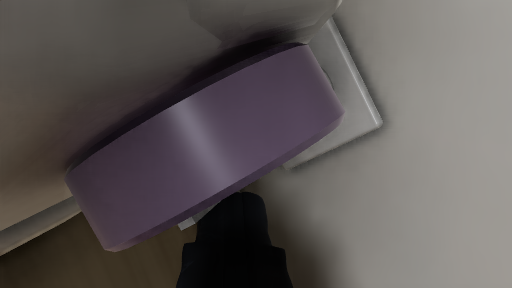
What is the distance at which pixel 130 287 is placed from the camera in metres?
0.337

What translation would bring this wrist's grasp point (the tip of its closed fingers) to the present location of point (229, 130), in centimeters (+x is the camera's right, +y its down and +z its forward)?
(0.3, -2.7, -6.4)

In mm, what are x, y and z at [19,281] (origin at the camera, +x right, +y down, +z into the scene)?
(-143, 83, 287)

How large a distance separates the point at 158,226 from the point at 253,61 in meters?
0.043

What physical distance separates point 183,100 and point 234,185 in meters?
0.021

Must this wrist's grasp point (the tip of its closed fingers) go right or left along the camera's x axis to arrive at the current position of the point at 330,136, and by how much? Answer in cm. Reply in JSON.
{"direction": "right", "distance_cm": 5.9}

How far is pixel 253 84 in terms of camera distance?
0.349 ft

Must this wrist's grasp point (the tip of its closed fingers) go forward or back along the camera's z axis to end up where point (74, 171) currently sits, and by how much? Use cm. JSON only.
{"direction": "back", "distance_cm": 5.3}

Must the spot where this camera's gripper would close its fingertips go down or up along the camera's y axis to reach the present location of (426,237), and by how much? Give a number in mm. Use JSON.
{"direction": "down", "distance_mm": 36}

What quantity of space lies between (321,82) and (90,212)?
6.7 cm

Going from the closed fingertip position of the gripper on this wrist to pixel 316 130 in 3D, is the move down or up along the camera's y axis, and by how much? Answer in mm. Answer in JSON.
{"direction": "up", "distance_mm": 28}

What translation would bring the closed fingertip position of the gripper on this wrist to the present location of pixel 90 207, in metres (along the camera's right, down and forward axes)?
(-0.032, -0.009, -0.051)

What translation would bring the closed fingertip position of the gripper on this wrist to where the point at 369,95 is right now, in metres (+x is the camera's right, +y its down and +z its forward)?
(0.082, -0.055, 0.138)

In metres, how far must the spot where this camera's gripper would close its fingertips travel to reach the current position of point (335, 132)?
0.167

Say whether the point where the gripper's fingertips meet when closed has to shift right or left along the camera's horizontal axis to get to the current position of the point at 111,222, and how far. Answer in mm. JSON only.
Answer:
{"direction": "left", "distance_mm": 26}

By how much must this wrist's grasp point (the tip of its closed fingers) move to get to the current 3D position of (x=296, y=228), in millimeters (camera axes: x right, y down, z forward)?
(40, 41, 198)

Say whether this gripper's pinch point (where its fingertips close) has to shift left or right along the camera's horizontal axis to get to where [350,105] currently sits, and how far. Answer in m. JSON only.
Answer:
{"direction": "right", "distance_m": 0.070}

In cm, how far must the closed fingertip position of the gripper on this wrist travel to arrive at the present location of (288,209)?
20.3

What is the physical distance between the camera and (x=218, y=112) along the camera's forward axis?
0.103 m

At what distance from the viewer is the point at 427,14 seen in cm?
27.8
